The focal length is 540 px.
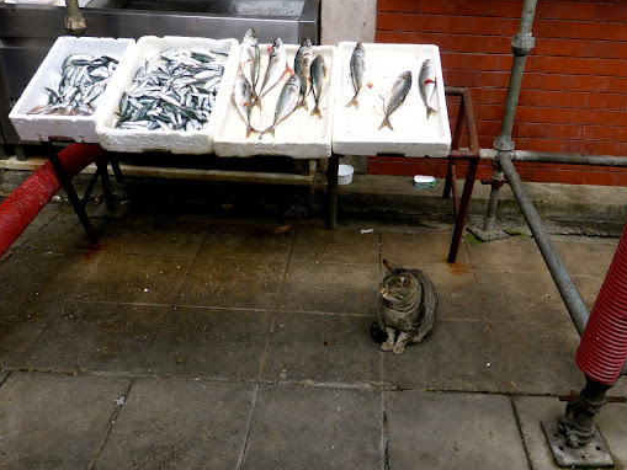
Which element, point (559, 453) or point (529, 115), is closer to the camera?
point (559, 453)

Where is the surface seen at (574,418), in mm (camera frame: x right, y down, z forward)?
(1510, 1065, 3055)

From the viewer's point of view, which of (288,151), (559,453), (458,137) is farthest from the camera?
(458,137)

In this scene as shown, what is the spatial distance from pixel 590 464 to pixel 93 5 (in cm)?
560

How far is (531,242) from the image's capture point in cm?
511

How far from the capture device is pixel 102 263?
4.78 meters

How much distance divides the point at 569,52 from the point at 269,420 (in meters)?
4.35

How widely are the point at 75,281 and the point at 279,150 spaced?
6.69 ft

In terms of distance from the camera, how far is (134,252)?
16.2ft

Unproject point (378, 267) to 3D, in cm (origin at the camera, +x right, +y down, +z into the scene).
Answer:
(57, 29, 473)

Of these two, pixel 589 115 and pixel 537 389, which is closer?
pixel 537 389

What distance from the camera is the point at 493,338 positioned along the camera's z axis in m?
3.92

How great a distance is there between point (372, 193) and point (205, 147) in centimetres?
212

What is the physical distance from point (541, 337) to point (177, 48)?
3.81m

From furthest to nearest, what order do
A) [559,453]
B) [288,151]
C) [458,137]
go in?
[458,137], [288,151], [559,453]

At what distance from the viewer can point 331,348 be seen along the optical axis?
12.6 feet

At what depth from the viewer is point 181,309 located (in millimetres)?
4249

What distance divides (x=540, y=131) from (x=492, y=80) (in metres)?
0.75

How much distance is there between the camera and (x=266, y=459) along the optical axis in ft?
10.0

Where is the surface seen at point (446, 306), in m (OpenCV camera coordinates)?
(1.06, 0.57, 4.25)

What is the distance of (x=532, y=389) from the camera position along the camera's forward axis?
3489 mm

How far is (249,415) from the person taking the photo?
333cm
